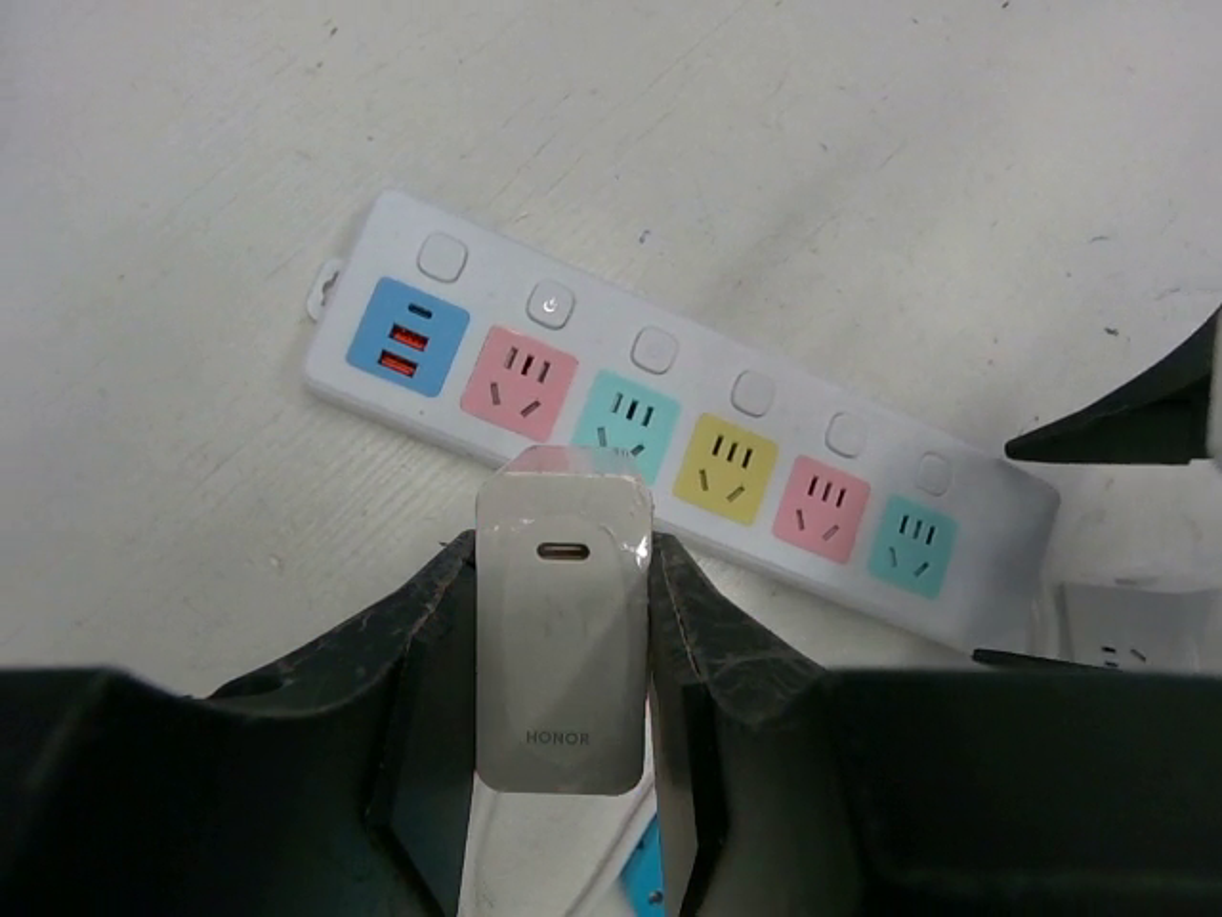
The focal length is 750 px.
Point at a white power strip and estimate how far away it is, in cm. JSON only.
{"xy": [472, 342], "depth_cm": 26.9}
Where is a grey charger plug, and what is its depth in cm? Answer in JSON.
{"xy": [566, 511], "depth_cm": 12.2}
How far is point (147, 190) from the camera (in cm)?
27.8
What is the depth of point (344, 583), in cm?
28.2
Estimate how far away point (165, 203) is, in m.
0.279
